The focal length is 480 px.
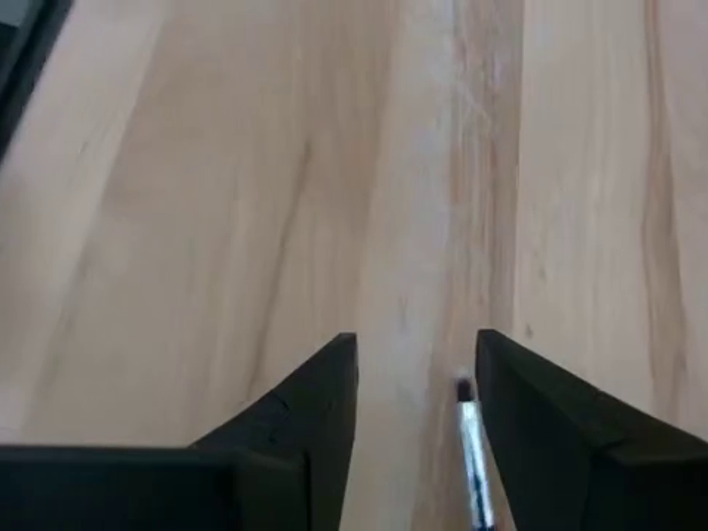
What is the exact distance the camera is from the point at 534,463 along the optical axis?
7.6cm

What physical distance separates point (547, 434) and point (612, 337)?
0.256ft

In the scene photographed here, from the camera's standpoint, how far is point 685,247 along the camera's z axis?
0.141m

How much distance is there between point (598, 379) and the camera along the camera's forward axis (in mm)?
131

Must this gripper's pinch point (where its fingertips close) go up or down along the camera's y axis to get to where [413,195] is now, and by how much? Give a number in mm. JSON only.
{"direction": "up", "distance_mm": 41}

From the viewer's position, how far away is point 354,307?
0.482 ft

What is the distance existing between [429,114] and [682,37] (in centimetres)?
9.4

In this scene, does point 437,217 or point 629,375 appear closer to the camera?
point 629,375

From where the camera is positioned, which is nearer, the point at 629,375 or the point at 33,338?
the point at 629,375

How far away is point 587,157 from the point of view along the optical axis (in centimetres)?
15.4

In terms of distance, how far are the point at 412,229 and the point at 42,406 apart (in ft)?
0.413

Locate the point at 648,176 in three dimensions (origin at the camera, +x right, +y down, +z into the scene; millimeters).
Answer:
(94, -28, 150)

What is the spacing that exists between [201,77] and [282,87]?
0.108ft

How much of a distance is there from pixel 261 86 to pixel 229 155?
31 millimetres

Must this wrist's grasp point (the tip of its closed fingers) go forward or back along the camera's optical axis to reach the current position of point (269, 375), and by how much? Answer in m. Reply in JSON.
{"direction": "forward", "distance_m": 0.034}

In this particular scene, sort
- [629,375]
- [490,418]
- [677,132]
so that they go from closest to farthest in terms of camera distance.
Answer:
1. [490,418]
2. [629,375]
3. [677,132]

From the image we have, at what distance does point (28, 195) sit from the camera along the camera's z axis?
0.176 m

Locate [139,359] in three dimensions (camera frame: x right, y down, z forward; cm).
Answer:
(-6.6, 2.9, 15.0)

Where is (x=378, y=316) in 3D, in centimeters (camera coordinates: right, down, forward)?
(0.7, 1.5, 14.5)

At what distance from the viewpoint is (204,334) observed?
5.90 inches

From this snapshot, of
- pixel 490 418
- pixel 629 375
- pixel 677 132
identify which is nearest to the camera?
pixel 490 418

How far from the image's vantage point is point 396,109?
16.9 centimetres

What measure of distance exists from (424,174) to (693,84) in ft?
0.320

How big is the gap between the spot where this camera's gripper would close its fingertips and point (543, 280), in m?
0.056

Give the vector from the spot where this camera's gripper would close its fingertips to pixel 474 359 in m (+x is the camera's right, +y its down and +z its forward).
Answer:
(0.020, 0.008, 0.029)

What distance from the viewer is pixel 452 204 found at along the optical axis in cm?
15.4

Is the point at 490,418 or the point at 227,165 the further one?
the point at 227,165
